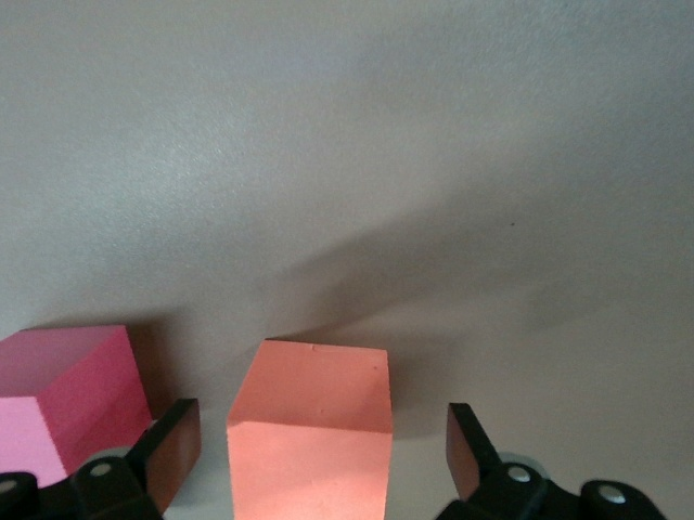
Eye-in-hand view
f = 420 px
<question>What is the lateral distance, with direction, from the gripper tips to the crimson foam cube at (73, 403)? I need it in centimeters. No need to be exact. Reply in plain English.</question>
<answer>The off-center distance of the crimson foam cube at (73, 403) from the gripper centerline is 11 centimeters to the left.</answer>
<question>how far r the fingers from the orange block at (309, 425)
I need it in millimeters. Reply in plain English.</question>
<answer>The orange block at (309, 425) is located 10 millimeters from the end effector's fingertips.</answer>
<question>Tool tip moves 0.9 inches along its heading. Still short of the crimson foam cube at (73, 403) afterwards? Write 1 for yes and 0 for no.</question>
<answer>0</answer>
